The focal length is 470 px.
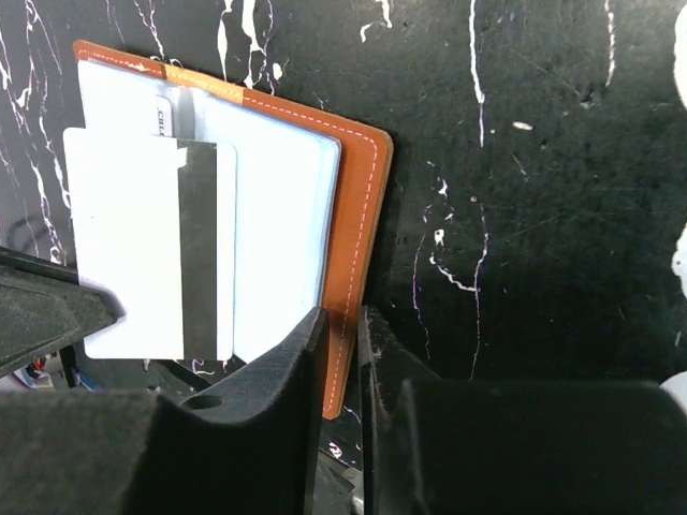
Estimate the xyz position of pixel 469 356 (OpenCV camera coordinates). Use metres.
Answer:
(0.037, 0.029, 0.132)

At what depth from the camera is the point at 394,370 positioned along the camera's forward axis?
90 millimetres

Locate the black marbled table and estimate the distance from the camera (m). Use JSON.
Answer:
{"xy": [576, 214], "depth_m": 0.103}

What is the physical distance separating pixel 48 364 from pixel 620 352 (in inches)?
16.33

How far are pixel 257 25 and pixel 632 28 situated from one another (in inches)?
4.17

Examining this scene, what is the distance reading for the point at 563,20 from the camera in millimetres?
94

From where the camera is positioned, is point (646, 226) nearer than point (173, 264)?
Yes

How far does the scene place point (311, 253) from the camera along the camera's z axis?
0.147 metres

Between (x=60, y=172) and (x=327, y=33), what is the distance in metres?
0.212

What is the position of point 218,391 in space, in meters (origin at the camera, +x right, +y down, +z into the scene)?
(-0.022, 0.023, 0.082)

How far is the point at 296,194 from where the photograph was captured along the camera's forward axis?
0.144 metres

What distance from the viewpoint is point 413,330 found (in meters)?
0.143

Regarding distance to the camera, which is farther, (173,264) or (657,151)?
(173,264)

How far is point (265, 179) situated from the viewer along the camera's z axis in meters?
0.150

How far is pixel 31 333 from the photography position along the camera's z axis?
0.163 metres

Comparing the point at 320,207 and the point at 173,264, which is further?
the point at 173,264

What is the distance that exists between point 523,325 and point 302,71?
97mm

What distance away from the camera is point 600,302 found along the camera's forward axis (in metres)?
0.105
